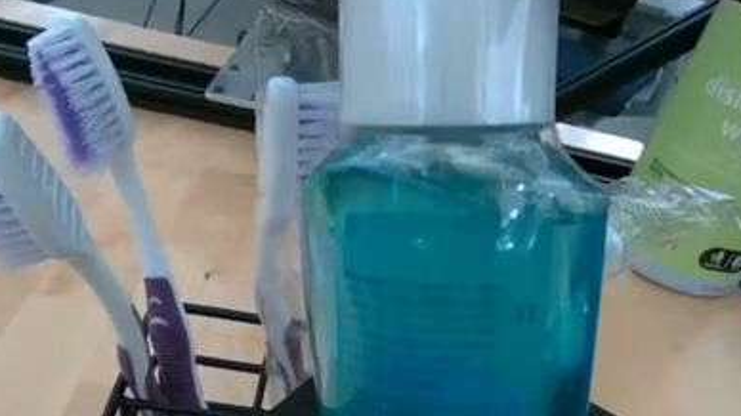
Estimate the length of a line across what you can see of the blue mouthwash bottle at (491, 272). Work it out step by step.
Real size ≈ 3.3 cm
Edges: (304, 272), (600, 272)
Size in the image = 600 - 304 = 296 px
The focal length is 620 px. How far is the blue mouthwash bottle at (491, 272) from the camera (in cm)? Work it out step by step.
Distance = focal length * real size / size in the image = 620 * 3.3 / 296 = 6.9 cm
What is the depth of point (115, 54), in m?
0.525
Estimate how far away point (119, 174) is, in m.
0.144
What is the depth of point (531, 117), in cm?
7.0
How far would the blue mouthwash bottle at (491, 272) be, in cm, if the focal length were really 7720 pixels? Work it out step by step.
Distance = focal length * real size / size in the image = 7720 * 3.3 / 296 = 86.1 cm
